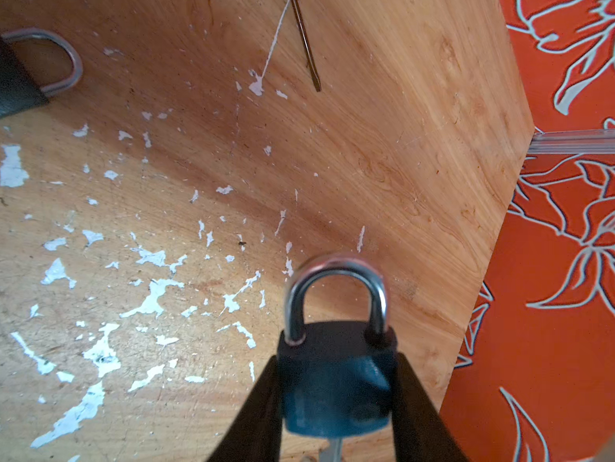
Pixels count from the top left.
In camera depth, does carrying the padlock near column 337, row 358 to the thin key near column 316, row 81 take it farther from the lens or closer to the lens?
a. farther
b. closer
a. farther
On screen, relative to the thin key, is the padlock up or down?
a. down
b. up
a. down
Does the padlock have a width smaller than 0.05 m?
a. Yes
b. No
a. Yes
